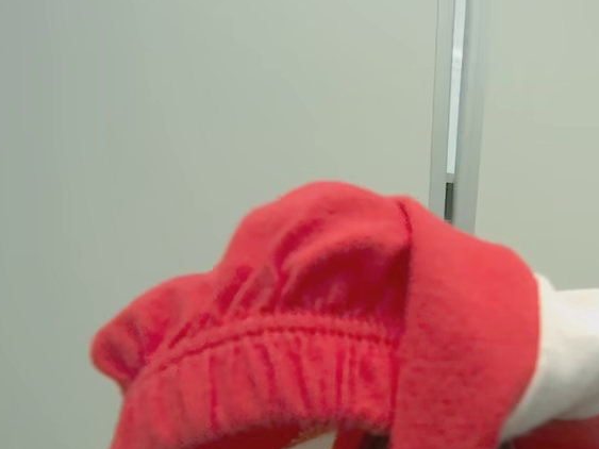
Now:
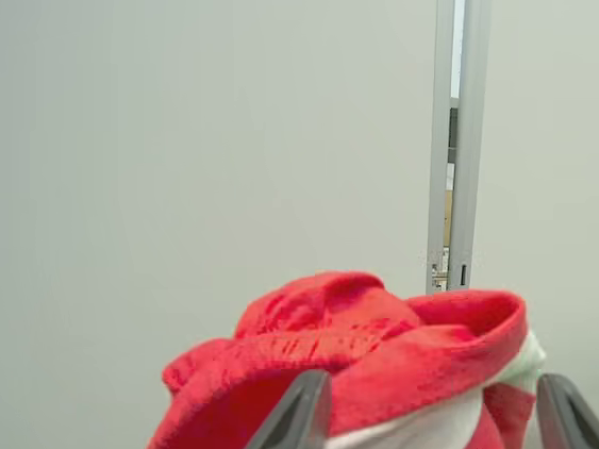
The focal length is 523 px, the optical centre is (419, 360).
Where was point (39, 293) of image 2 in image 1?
[41, 360]
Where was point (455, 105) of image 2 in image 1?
[451, 181]
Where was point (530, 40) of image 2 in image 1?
[521, 121]
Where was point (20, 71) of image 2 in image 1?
[36, 151]
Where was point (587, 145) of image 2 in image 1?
[578, 216]
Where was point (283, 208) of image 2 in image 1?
hidden
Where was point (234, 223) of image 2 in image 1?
hidden
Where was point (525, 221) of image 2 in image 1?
hidden
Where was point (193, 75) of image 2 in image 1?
[201, 154]
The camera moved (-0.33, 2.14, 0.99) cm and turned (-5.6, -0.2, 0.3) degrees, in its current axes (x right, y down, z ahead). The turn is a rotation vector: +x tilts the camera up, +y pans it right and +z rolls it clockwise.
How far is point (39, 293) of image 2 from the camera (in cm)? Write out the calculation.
Match in image 1: (41, 360)
Lens distortion: too large to triangulate
Depth by eye ≈ 60.6 cm
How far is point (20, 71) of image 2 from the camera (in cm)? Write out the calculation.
Match in image 1: (36, 151)
Lens distortion: too large to triangulate
Depth by eye ≈ 53.3 cm
